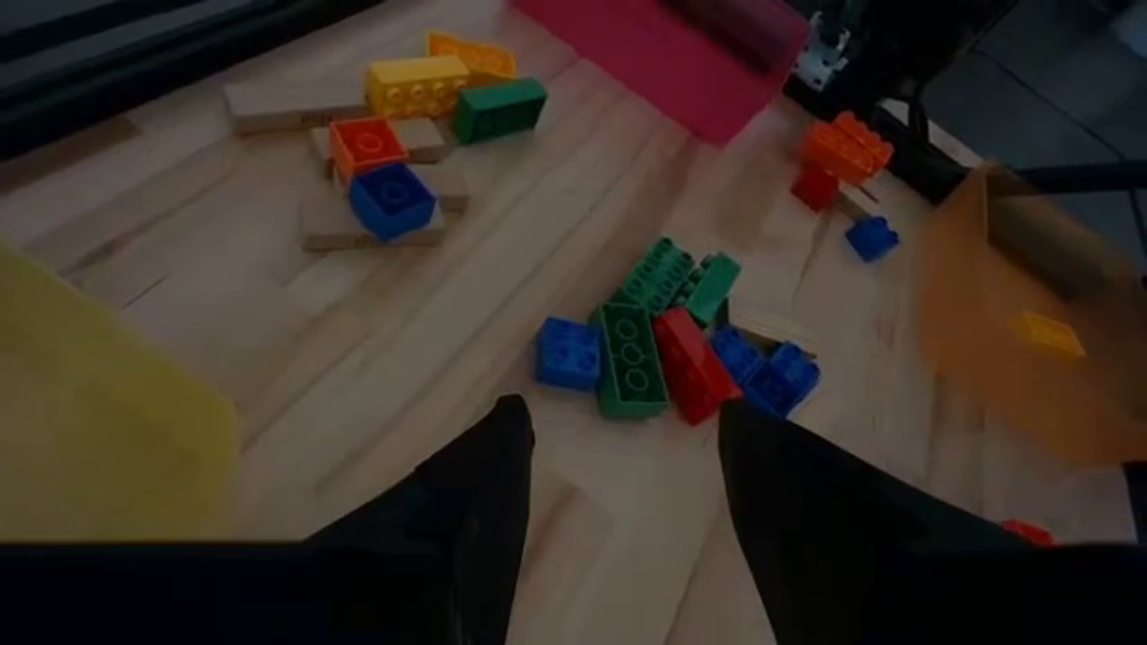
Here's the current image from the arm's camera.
the blue studded plastic brick at x=567, y=368 width estimate - 35mm
the pale tan block at x=332, y=232 camera depth - 305mm
